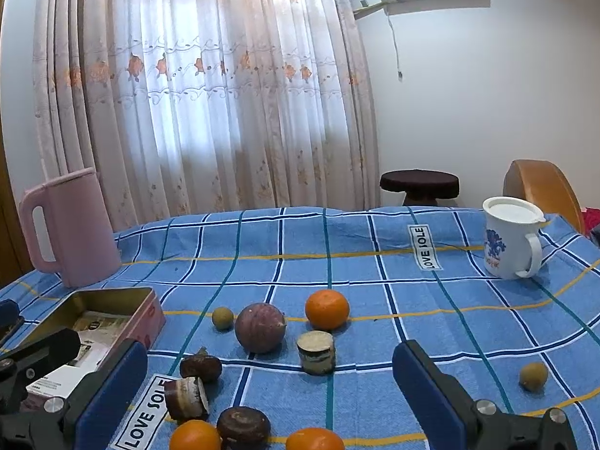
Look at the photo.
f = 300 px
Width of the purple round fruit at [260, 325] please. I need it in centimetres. 4.9 cm, roughly.
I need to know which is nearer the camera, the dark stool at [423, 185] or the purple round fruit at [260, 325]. That's the purple round fruit.
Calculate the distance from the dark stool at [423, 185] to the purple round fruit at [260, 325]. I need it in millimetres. Looks like 1939 mm.
